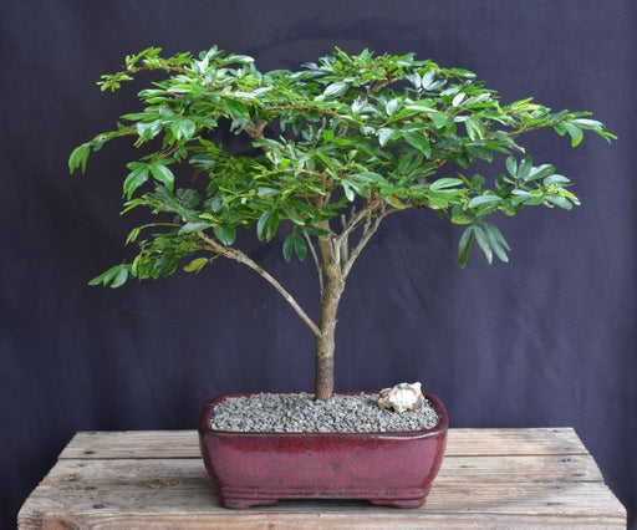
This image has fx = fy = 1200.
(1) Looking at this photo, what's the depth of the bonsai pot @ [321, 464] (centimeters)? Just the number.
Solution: 108.5
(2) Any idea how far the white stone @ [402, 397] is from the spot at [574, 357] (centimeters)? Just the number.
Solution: 29.8
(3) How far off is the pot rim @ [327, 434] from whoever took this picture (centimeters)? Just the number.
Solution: 108.2
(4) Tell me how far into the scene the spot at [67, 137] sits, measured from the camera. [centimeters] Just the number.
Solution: 130.5
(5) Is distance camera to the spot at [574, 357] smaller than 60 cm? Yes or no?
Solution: No
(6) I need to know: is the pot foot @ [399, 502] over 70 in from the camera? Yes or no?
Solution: No
